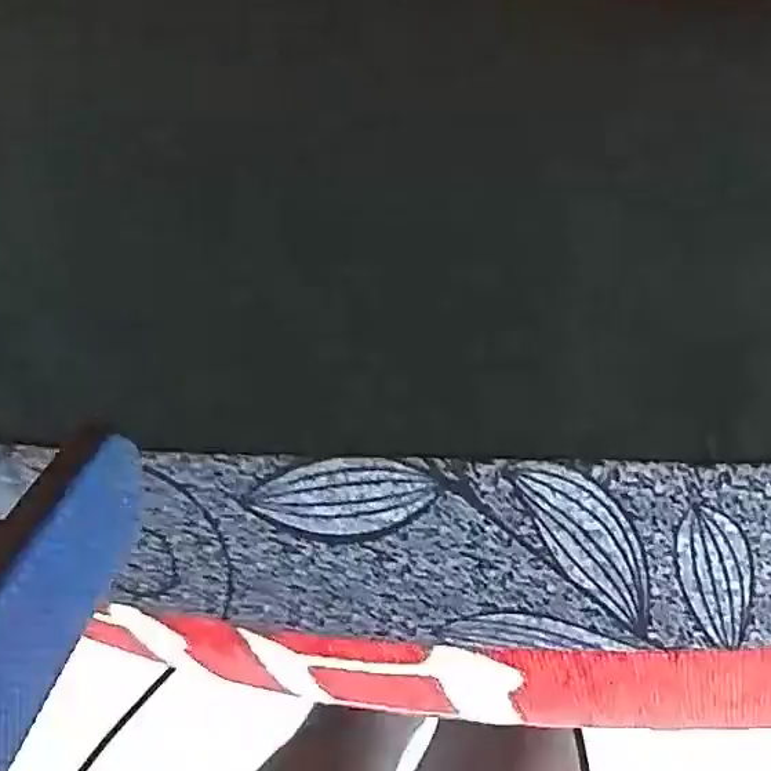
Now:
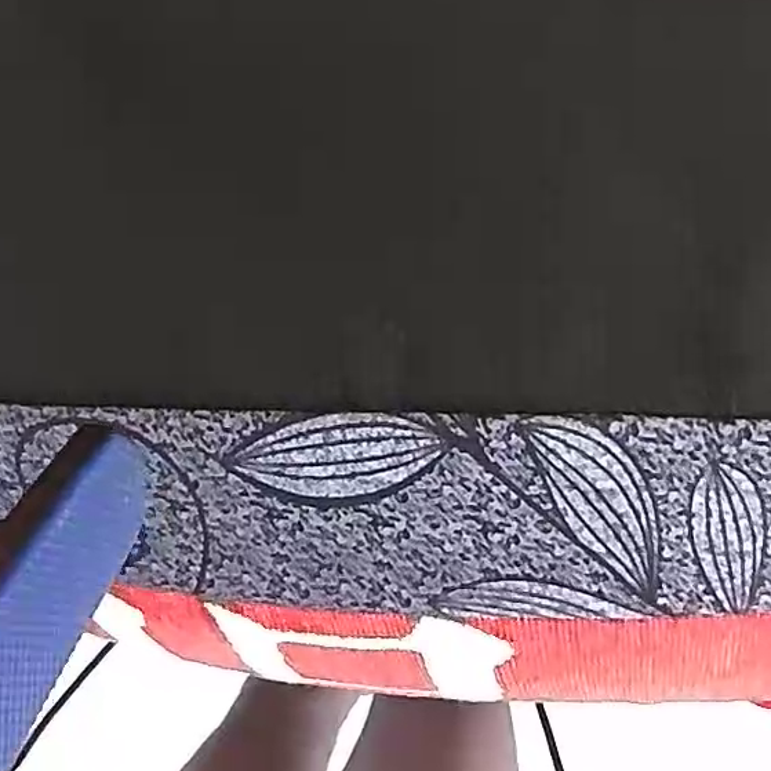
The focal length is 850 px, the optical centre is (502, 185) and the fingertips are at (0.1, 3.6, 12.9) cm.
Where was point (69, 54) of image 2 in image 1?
[98, 129]
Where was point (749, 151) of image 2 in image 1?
[717, 205]
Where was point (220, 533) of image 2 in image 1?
[241, 565]
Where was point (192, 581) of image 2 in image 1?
[219, 608]
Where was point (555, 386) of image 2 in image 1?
[539, 433]
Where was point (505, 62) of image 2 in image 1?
[479, 131]
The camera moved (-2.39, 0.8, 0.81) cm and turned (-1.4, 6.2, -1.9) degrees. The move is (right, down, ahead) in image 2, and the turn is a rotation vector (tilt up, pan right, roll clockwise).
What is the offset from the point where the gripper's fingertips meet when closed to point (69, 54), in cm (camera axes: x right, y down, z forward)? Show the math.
In image 1: (98, 129)
Lens distortion: significant, but it mostly cancels in the depth
Without the rotation = (98, 129) rotated by (1.4, -6.2, 1.9) degrees = (-20, 88)
Shift in x = -20 - 69 = -89 px
Pixels from centre = -20 - 502 = -522 px
Depth = (focal length * move right - pixels from centre * move ahead) / shift = (850 * (-2.39) - (-522) * 0.81) / (-89) = (-2031.5 - (-422.82)) / (-89) = -1608.68 / (-89) = 18.1 cm
Right of the camera: about -10.3 cm
Down from the camera: about -3.1 cm
From the fingertips = (right, down, depth) - fingertips = (-10.3, -3.1, 18.1) - (0.1, 3.6, 12.9) = (-10.4, -6.7, 5.2) cm
Is that point where the fingertips would close? no
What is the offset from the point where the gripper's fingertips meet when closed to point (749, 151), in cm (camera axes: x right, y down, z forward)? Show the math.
In image 1: (717, 205)
Lens distortion: small
Without the rotation = (717, 205) rotated by (1.4, -6.2, 1.9) degrees = (621, 189)
Shift in x = 621 - 749 = -128 px
Pixels from centre = 621 - 502 = 119 px
Depth = (focal length * move right - pixels from centre * move ahead) / shift = (850 * (-2.39) - 119 * 0.81) / (-128) = (-2031.5 - 96.39) / (-128) = -2127.89 / (-128) = 16.6 cm
Right of the camera: about 5.0 cm
Down from the camera: about -0.7 cm
From the fingertips = (right, down, depth) - fingertips = (5.0, -0.7, 16.6) - (0.1, 3.6, 12.9) = (4.9, -4.3, 3.7) cm
Is that point where the fingertips would close? no
